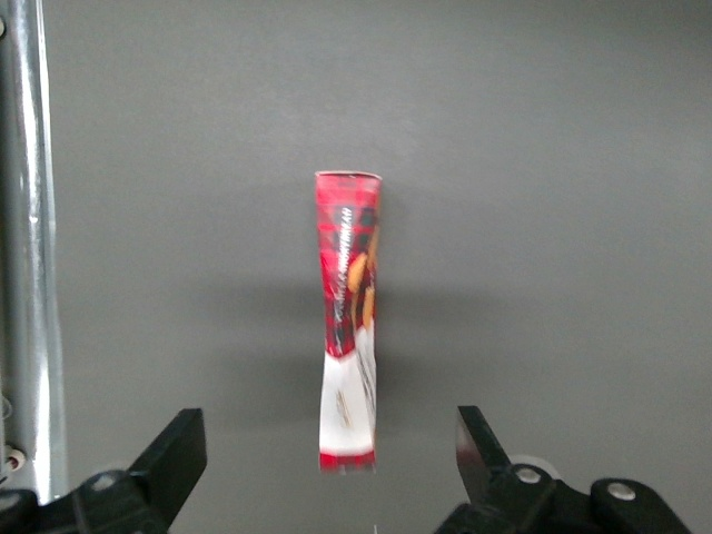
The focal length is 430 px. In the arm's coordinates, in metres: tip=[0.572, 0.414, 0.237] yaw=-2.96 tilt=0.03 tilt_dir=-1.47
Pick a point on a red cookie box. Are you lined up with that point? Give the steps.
Red cookie box: pixel (350, 300)
Spot straight below the gripper: (339, 324)
Gap right in the image ≈ 0.008 m
Gap up in the image ≈ 0.016 m
Image right, in the arm's axes = (cos(yaw), sin(yaw)) = (cos(-2.96), sin(-2.96)) = (-0.984, -0.181)
Image up, in the arm's axes = (-sin(yaw), cos(yaw)) = (0.181, -0.984)
Move = gap right · image right + gap up · image up = 0.008 · (-0.984, -0.181) + 0.016 · (0.181, -0.984) = (-0.005, -0.017) m
New position = tip + move = (0.572, 0.414) + (-0.005, -0.017) = (0.567, 0.397) m
Distance to move = √((-0.005)² + (-0.017)²) = 0.018 m
Lined up (within 0.02 m)? 0.018 < 0.02, so yes
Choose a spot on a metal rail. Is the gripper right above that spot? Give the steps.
Metal rail: pixel (29, 246)
Spot straight below the gripper: (339, 324)
Gap right in the image ≈ -0.278 m
Gap up in the image ≈ 0.049 m
Image right, in the arm's axes = (cos(yaw), sin(yaw)) = (cos(-2.96), sin(-2.96)) = (-0.984, -0.181)
Image up, in the arm's axes = (-sin(yaw), cos(yaw)) = (0.181, -0.984)
Move = gap right · image right + gap up · image up = -0.278 · (-0.984, -0.181) + 0.049 · (0.181, -0.984) = (0.282, 0.002) m
New position = tip + move = (0.572, 0.414) + (0.282, 0.002) = (0.854, 0.416) m
Distance to move = √(0.282² + 0.002²) = 0.282 m
Lined up (within 0.02 m)? 0.282 ≥ 0.02, so no
